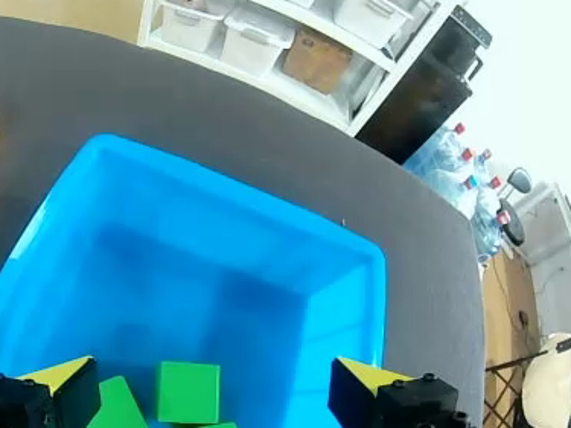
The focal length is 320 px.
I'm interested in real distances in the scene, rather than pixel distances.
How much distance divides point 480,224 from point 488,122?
1.00 metres

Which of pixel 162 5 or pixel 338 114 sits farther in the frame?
pixel 338 114

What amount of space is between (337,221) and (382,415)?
0.22m

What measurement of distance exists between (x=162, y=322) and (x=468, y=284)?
34.1cm

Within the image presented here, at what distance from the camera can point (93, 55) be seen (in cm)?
27.1

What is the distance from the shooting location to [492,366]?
1247 millimetres

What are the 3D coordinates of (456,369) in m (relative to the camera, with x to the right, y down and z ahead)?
(0.180, 0.147, 0.266)

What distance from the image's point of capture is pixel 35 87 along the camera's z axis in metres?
0.22

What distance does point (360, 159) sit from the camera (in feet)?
1.15

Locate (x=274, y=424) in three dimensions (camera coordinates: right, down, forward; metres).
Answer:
(-0.002, 0.126, 0.165)

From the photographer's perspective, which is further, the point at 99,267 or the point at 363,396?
the point at 99,267

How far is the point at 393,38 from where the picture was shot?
126.6 cm

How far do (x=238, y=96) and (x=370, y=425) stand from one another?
311 mm

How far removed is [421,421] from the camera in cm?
6.3

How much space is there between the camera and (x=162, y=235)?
0.19m

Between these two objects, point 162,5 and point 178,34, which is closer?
point 162,5

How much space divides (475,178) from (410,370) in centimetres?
130.1

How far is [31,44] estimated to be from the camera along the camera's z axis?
24.6 centimetres

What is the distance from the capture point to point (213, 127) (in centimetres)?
27.8

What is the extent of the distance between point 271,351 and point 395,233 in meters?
0.18

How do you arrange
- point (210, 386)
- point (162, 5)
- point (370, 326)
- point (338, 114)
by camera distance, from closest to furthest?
point (210, 386) → point (370, 326) → point (162, 5) → point (338, 114)

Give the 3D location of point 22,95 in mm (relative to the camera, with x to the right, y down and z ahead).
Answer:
(-232, -121, 208)

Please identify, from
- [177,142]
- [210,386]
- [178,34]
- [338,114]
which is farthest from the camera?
[338,114]
